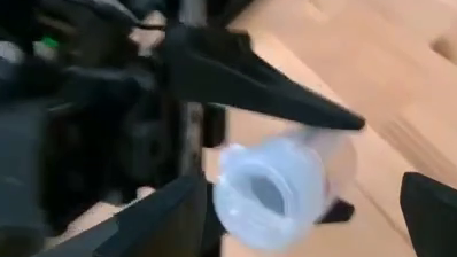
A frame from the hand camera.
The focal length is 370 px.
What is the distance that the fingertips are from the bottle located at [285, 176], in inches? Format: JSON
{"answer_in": 0.3}
